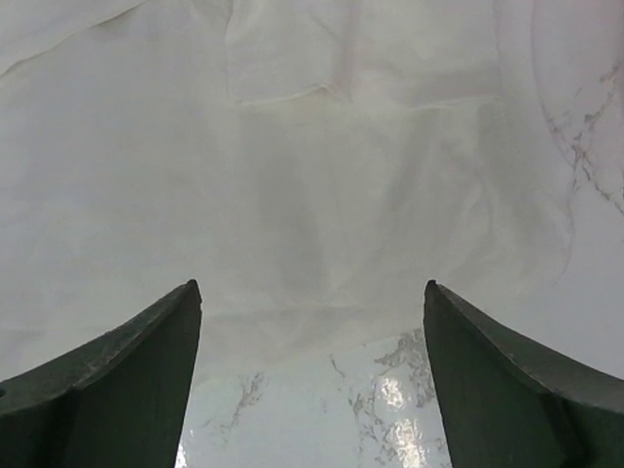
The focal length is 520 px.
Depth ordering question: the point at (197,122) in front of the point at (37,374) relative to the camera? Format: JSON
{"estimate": false}
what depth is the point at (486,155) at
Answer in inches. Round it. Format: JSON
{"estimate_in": 11}
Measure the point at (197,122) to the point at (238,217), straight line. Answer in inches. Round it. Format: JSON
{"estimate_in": 2}
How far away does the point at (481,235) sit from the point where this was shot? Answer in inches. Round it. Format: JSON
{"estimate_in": 11}
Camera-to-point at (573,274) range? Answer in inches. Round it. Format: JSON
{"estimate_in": 11}
